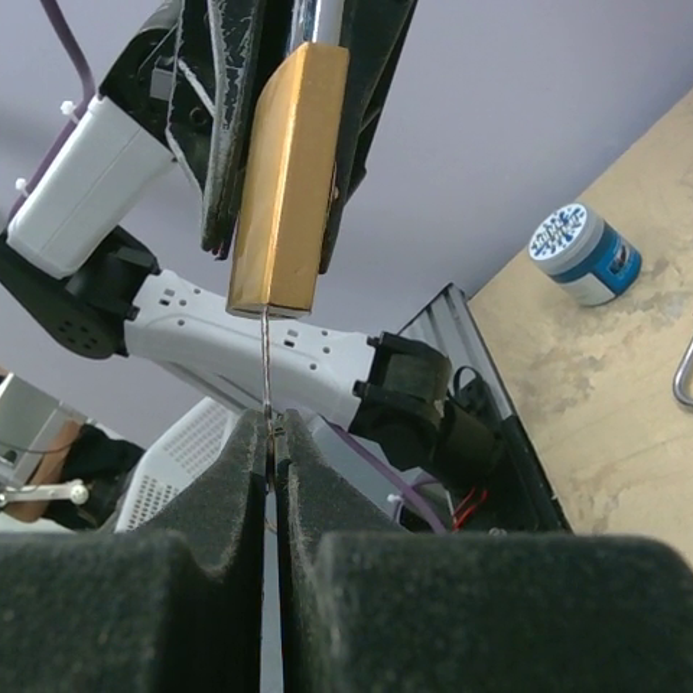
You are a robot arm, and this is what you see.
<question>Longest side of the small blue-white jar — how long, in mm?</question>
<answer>90 mm</answer>
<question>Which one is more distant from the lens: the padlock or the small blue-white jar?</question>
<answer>the small blue-white jar</answer>
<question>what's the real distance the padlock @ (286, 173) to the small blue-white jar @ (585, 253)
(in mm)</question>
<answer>474 mm</answer>
